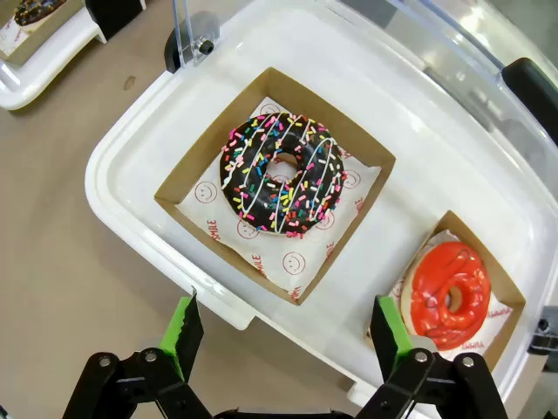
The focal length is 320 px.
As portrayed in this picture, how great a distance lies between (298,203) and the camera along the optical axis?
216 millimetres

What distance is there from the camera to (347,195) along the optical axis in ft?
0.84

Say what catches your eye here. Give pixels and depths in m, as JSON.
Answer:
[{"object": "red glazed donut", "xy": [449, 296], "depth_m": 0.237}]

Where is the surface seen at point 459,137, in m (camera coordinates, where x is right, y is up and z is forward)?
(0.192, 0.084, 0.292)

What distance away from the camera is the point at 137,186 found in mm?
234

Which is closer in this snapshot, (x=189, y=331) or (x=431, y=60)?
(x=189, y=331)

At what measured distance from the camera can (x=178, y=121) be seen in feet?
0.82

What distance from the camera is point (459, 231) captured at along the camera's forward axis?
0.24 m

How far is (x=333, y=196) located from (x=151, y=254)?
0.452ft

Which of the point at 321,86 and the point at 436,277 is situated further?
the point at 321,86

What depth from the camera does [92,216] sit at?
0.24m

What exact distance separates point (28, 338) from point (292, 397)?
0.25 m

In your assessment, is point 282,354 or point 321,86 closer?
point 282,354

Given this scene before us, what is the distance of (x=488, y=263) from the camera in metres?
0.25

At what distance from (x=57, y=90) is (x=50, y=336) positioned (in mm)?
239

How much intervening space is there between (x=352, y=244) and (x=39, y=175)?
0.29 meters

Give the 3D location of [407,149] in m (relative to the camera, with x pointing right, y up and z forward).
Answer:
(0.122, 0.063, 0.279)

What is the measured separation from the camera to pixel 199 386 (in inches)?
8.95
